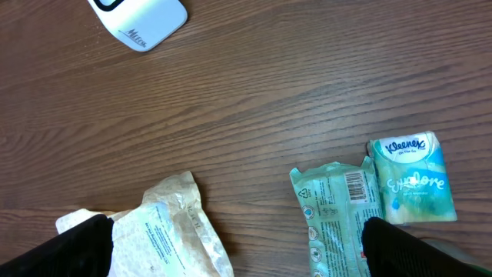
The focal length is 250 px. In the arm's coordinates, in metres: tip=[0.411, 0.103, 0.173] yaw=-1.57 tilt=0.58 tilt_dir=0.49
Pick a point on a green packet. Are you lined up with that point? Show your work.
Green packet: at (335, 188)
Spot straight below the gripper: (292, 184)
Gap right in the picture ≈ 0.041 m
Gap up in the picture ≈ -0.001 m
Picture right, in the arm's axes = (cos(yaw), sin(yaw)) = (cos(-1.57), sin(-1.57)) = (0.001, -1.000)
Picture up, in the arm's axes = (-sin(yaw), cos(yaw)) = (1.000, 0.001)
Move = gap right · picture right + gap up · picture up = 0.041 · (0.001, -1.000) + (-0.001) · (1.000, 0.001) = (-0.001, -0.041) m
Goal = tip + move = (0.411, 0.103) + (-0.001, -0.041) = (0.410, 0.062) m
Length of the move = √((-0.001)² + (-0.041)²) = 0.041 m
Lined up (within 0.02 m)? 0.041 ≥ 0.02, so no
